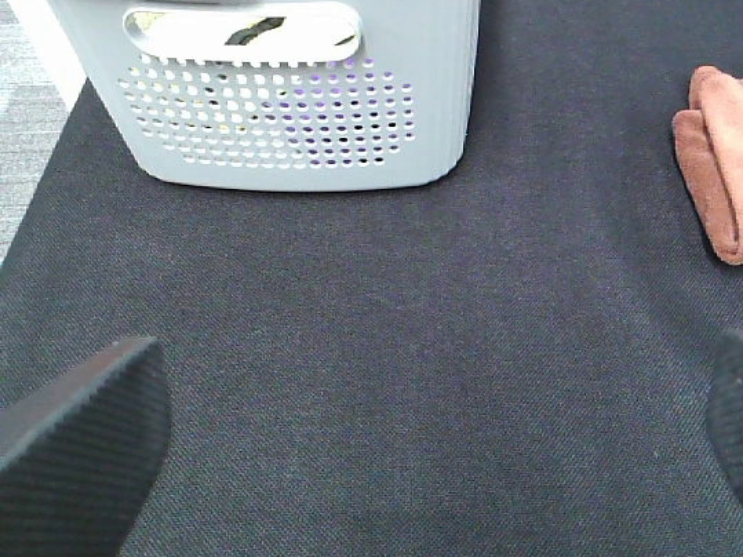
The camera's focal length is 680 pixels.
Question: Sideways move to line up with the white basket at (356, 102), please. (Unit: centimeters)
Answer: left by 4.2

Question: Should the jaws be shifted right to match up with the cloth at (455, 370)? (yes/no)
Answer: yes

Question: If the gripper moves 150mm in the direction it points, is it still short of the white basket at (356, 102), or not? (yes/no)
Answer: yes

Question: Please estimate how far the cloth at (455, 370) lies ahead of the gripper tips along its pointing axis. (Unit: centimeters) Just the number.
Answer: 21.1

